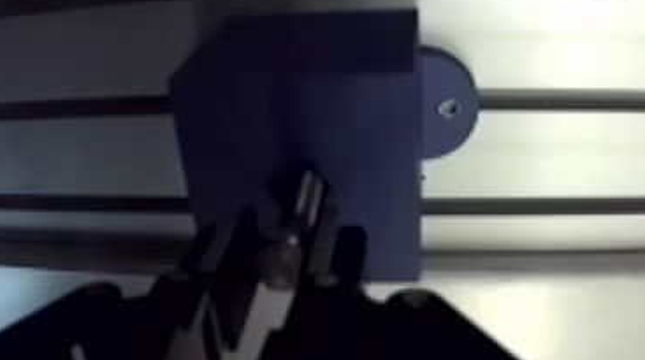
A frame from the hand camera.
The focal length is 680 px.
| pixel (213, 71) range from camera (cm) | 20.5 |
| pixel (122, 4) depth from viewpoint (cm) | 26.5 |
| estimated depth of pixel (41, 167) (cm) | 31.1 |
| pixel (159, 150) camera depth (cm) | 29.5 |
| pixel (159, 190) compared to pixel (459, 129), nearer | pixel (459, 129) |
